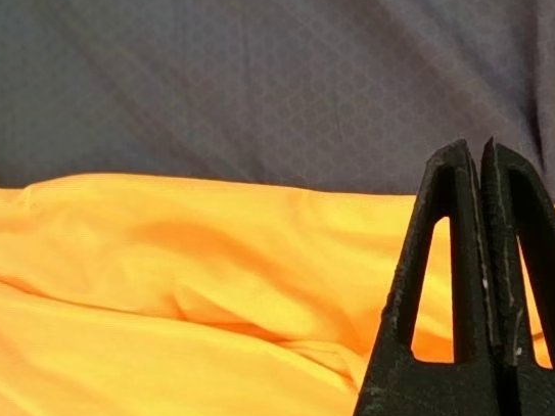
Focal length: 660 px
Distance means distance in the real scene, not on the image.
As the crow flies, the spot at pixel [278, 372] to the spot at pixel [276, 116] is twelve centimetres.
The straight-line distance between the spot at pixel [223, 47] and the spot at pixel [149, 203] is eight centimetres.
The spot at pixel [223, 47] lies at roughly thirty-four centimetres from the camera.
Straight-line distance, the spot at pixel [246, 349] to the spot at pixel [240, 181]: eight centimetres.
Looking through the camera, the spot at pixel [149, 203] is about thirty-three centimetres away.
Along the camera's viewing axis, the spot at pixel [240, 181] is thirty-three centimetres out.
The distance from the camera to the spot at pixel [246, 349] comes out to thirty centimetres.
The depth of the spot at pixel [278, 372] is twenty-nine centimetres.
